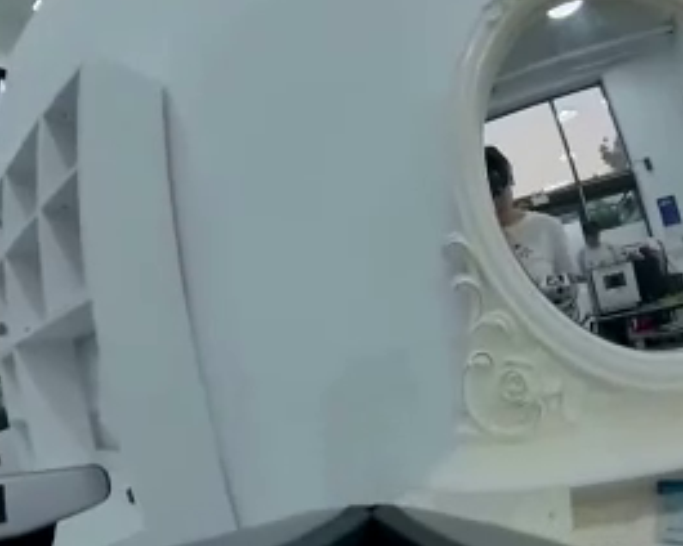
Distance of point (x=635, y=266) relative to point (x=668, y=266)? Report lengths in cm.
4.9
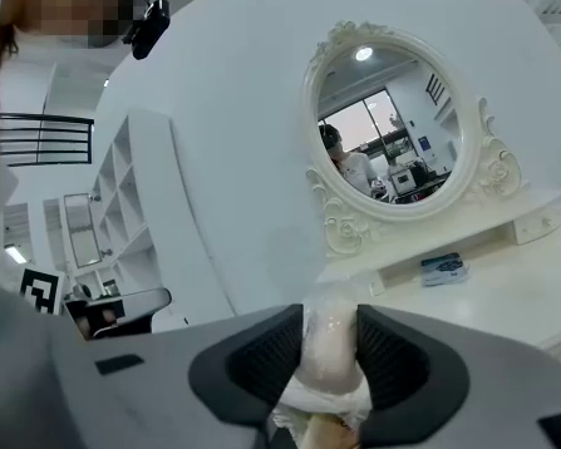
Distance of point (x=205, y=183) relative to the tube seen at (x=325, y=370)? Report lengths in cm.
96.9
